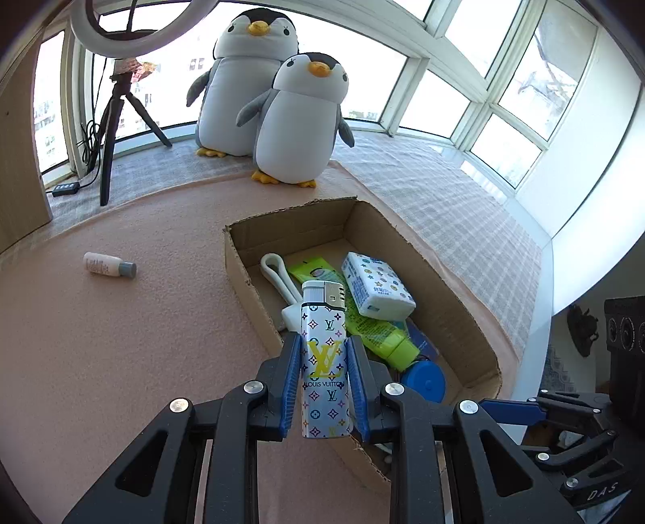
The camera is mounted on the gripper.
Prompt: To push the soft tissue pack away from the small white bottle seen at (111, 263), which side of the soft tissue pack does my hand go on, left or right, from the camera's view?
Response: left

Prompt: Reading the objects left to right like words in a sentence, does the small white bottle seen at (111, 263) come before or after the soft tissue pack?
Response: before

